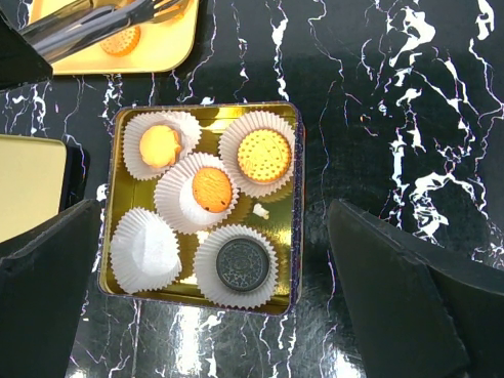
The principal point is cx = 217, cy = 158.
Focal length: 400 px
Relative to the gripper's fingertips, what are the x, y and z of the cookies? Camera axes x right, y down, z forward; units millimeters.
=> (-1, 7, 215)
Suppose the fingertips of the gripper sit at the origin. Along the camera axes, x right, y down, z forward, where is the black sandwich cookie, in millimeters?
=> (24, 72, 199)
